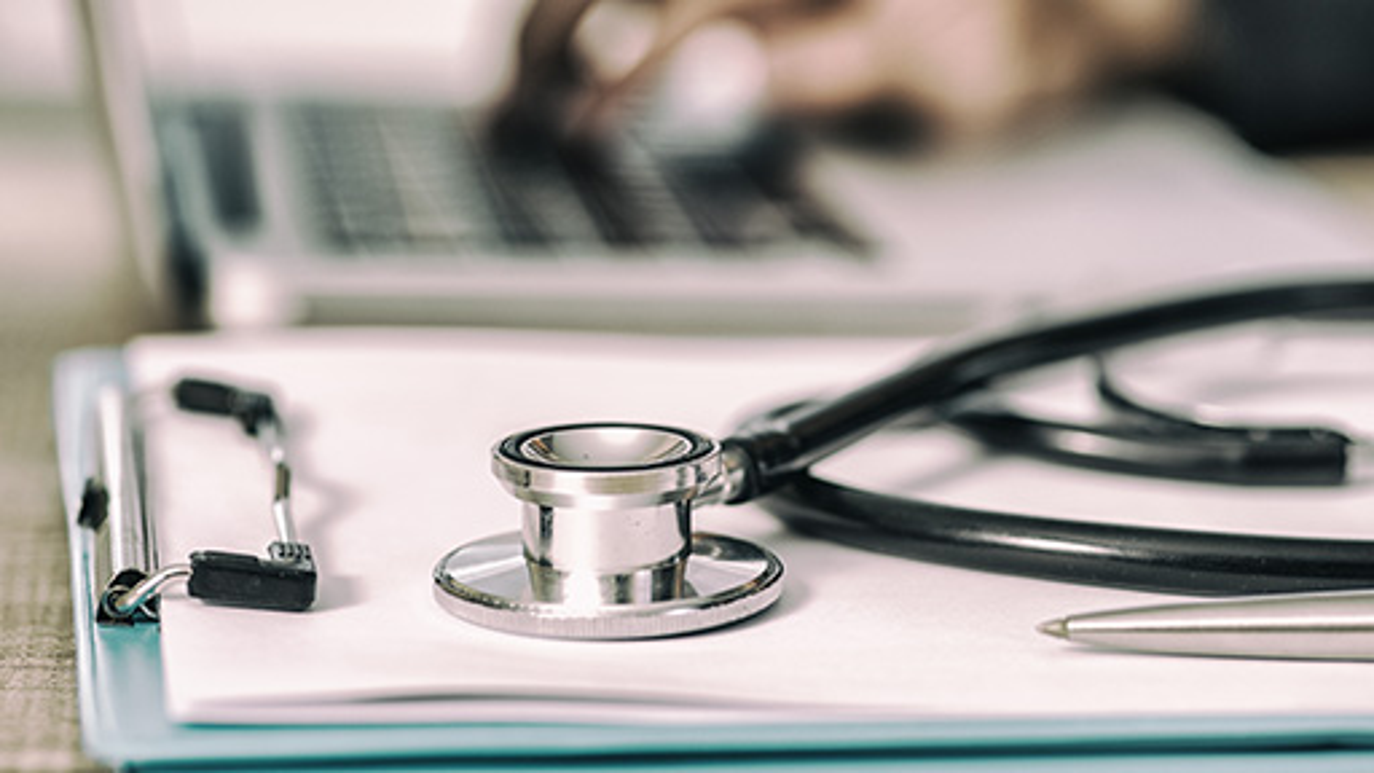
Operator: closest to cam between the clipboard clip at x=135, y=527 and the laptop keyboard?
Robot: clipboard clip
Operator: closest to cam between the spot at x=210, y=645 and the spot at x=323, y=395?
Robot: spot at x=210, y=645
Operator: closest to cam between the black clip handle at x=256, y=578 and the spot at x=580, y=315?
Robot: black clip handle at x=256, y=578
